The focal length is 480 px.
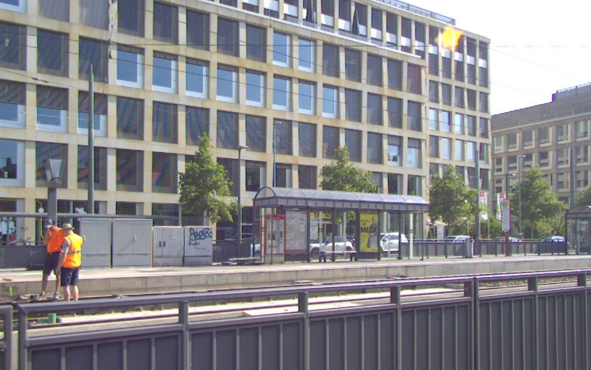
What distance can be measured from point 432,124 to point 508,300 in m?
66.2

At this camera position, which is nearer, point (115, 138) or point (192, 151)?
point (192, 151)

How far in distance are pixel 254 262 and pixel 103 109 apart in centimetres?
2307

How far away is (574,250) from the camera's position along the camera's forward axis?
99.5 ft

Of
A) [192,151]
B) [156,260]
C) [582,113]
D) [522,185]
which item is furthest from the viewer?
[582,113]

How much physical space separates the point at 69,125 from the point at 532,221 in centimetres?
5569

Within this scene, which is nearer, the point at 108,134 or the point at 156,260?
the point at 156,260

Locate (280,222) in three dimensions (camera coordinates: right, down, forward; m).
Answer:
(-0.66, 1.50, 19.90)

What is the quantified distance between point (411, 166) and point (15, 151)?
37.3 meters

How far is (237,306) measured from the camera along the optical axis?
970 centimetres

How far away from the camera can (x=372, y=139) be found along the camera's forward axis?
4947cm

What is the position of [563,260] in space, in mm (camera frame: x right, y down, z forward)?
(12977, 3590, 25055)

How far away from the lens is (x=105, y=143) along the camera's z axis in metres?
33.8

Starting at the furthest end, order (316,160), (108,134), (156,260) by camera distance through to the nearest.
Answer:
(316,160), (108,134), (156,260)

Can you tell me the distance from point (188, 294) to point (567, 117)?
84910 mm

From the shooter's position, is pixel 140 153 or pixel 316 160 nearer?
pixel 140 153

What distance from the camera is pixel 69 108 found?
32.6 meters

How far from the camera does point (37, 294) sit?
10210 mm

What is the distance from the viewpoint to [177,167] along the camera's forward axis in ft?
121

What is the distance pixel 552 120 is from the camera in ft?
276

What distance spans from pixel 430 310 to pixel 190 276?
26.0ft

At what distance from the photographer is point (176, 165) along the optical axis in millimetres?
36916

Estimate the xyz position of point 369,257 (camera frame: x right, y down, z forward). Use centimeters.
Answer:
(315, 303, 2131)
